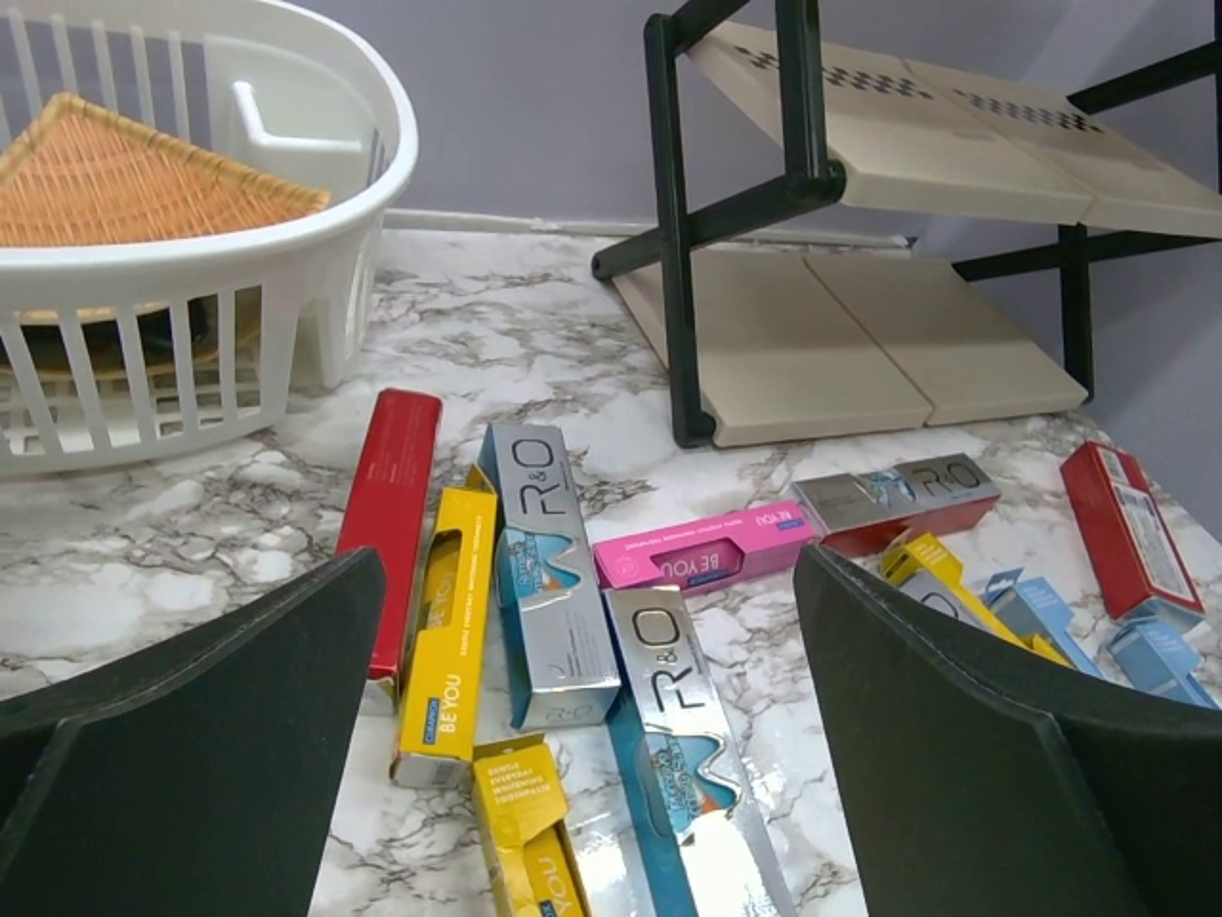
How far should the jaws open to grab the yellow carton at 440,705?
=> Just about 3.3 cm.
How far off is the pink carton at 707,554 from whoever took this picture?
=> 47.0 cm from the camera.
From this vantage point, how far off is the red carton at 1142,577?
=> Around 56.9 cm.
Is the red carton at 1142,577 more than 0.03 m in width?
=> Yes.
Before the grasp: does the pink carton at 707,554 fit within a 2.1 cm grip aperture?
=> No.
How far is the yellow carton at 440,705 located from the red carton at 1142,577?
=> My estimate is 53.6 cm.
